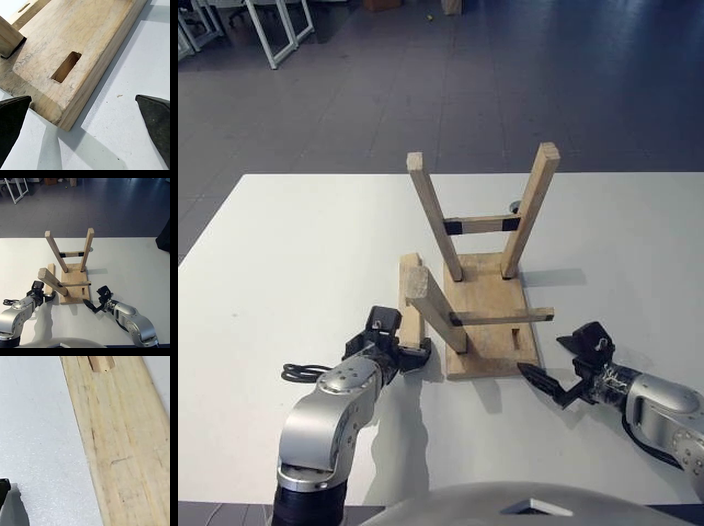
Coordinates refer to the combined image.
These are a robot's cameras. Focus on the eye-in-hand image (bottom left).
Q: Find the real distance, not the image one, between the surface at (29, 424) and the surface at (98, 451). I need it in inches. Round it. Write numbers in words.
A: Two inches.
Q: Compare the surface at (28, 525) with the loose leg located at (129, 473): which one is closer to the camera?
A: The loose leg located at (129, 473).
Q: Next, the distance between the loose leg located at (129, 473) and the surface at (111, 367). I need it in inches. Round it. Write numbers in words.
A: Two inches.
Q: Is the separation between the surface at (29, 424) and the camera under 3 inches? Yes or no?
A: No.
